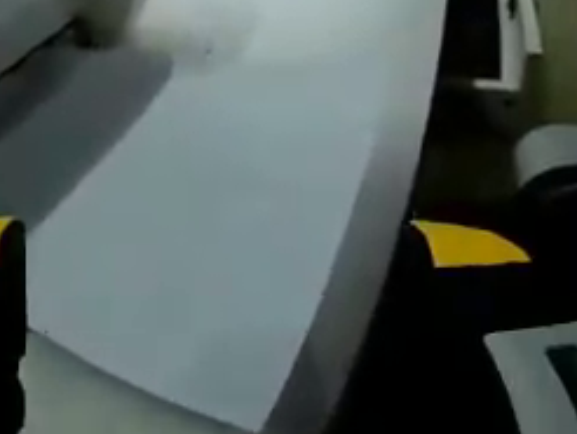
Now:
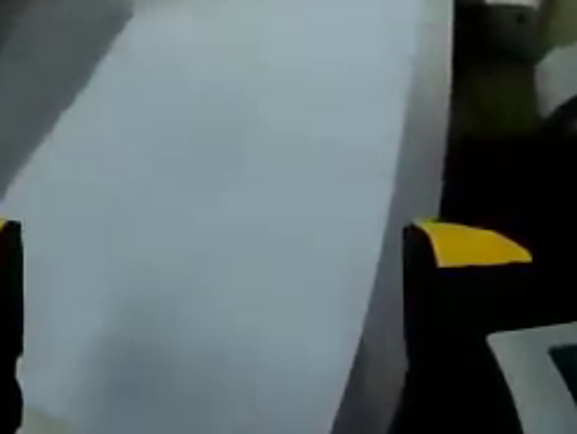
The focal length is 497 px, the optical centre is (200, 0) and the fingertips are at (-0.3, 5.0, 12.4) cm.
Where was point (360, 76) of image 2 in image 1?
[344, 145]
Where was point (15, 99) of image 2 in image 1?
[68, 135]
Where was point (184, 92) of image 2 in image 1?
[212, 140]
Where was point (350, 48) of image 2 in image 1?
[343, 116]
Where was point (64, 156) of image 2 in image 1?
[103, 187]
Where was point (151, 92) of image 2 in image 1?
[181, 144]
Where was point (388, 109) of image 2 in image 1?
[354, 174]
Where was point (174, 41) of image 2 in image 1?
[204, 102]
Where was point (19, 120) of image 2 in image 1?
[72, 152]
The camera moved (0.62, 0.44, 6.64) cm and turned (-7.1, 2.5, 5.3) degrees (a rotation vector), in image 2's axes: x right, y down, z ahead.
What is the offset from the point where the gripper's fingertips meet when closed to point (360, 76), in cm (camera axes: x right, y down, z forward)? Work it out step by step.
Match in image 1: (344, 145)
Lens distortion: too large to triangulate
Depth ≈ 17.3 cm
Right of the camera ≈ 5.8 cm
Down from the camera ≈ 2.8 cm
From the fingertips = (right, down, depth) − fingertips = (5.8, 2.8, 17.3) − (-0.3, 5.0, 12.4) = (6.1, -2.2, 4.9) cm
If I closed now, would that point be between the fingertips? no
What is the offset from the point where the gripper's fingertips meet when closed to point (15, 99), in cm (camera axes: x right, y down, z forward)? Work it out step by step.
Match in image 1: (68, 135)
Lens distortion: too large to triangulate
Depth ≈ 25.7 cm
Right of the camera ≈ -10.3 cm
Down from the camera ≈ 5.5 cm
From the fingertips = (right, down, depth) − fingertips = (-10.3, 5.5, 25.7) − (-0.3, 5.0, 12.4) = (-10.0, 0.5, 13.3) cm
If I closed now, would that point be between the fingertips? no
